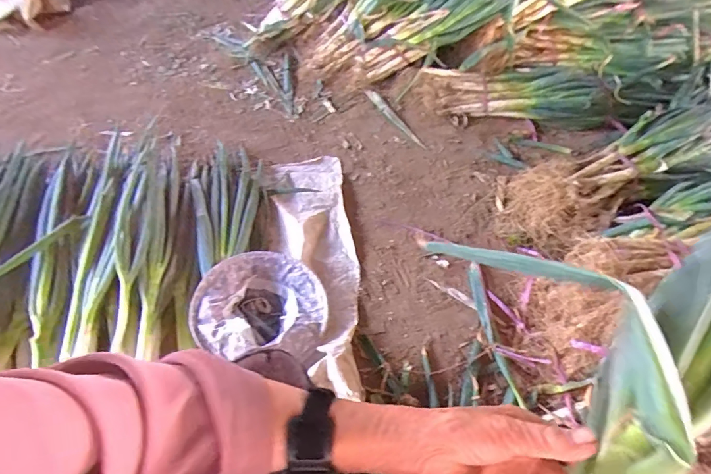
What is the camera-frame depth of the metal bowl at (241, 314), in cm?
87.3
